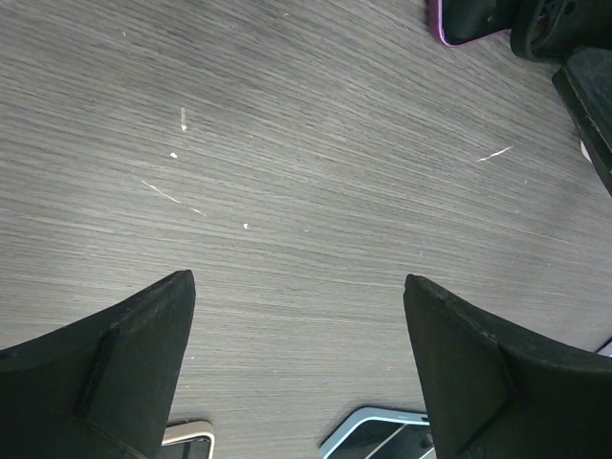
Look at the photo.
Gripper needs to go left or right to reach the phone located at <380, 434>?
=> Right
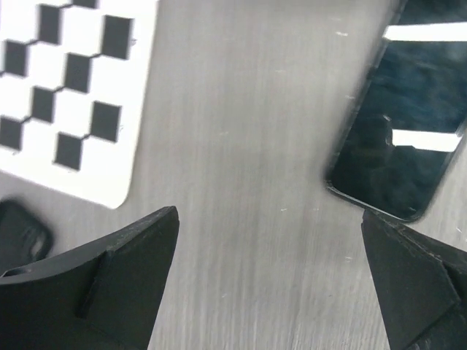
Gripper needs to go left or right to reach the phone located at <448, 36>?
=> Right
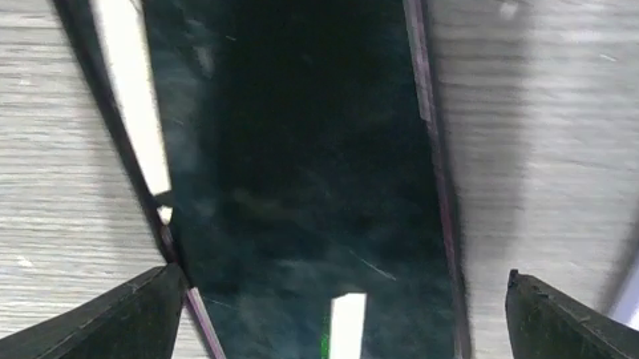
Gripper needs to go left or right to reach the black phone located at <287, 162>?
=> Left
